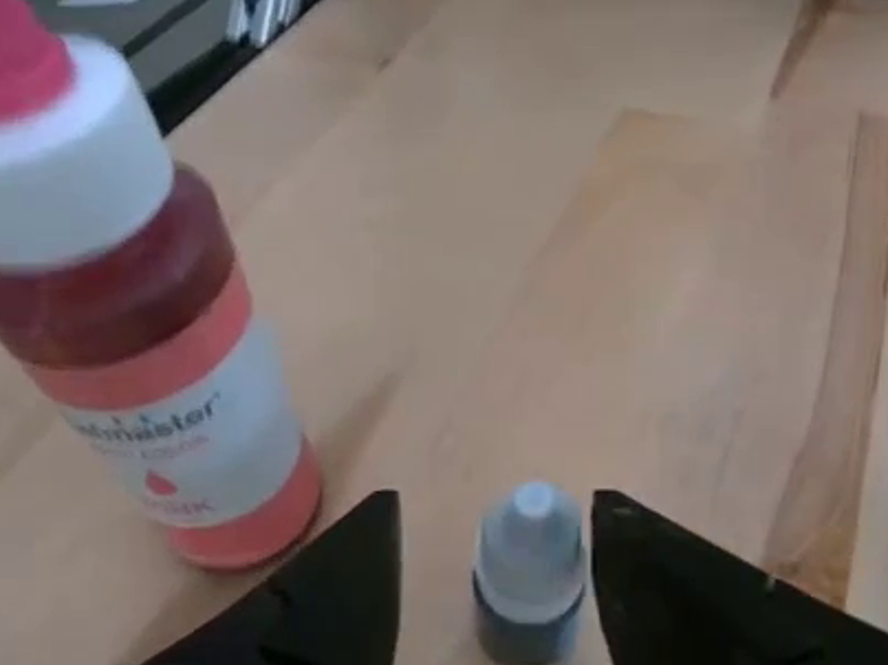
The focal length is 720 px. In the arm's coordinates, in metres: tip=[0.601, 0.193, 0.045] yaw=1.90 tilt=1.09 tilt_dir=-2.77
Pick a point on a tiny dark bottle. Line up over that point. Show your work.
Tiny dark bottle: pixel (527, 575)
Going straight down, the gripper lands at: (503, 516)
Error right in the picture ~ 0.003 m
Error up in the picture ~ -0.010 m
Picture right, in the arm's axes = (cos(yaw), sin(yaw)) = (cos(1.90), sin(1.90)) = (-0.323, 0.946)
Picture up, in the arm's axes = (-sin(yaw), cos(yaw)) = (-0.946, -0.323)
Move = error right * picture right + error up * picture up = 0.003 * (-0.323, 0.946) + (-0.010) * (-0.946, -0.323) = (0.008, 0.006) m
Target = tip + move = (0.601, 0.193) + (0.008, 0.006) = (0.609, 0.199) m
Length of the move = sqrt(0.008**2 + 0.006**2) = 0.010 m
Lined up before the move (within 0.02 m)? 0.010 < 0.02, so yes
